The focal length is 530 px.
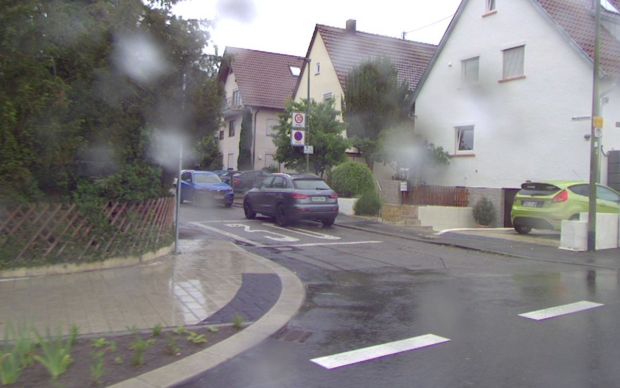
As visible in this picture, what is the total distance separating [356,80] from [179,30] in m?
17.8

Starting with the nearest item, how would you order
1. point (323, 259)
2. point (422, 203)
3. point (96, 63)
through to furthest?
point (96, 63), point (323, 259), point (422, 203)

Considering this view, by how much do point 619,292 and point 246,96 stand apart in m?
33.2

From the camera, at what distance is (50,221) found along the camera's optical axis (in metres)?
6.84

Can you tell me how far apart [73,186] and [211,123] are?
16.2ft

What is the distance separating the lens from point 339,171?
20.1 m

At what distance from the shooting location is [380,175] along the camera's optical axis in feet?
74.1

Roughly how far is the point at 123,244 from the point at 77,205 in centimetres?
94

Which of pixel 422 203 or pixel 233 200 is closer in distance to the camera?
pixel 422 203

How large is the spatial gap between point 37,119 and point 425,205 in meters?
16.3

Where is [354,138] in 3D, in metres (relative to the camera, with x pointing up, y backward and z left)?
(2.39, -23.73, -1.90)

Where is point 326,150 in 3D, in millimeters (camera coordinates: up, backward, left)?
(1727, -21918, -642)

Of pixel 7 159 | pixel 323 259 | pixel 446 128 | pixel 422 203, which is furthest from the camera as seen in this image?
pixel 446 128

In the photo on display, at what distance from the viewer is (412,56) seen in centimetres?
3537

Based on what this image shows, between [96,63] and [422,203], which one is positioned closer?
[96,63]

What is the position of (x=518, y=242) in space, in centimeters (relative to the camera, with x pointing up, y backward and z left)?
(-101, -1224, -453)

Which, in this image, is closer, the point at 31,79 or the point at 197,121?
the point at 31,79

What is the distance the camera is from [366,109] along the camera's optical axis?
25225 mm

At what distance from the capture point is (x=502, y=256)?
10760 mm

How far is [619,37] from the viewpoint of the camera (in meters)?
20.3

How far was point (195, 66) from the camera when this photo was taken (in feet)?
26.9

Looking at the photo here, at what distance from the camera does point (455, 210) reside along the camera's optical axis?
21.5 meters

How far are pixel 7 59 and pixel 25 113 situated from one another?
1315 mm
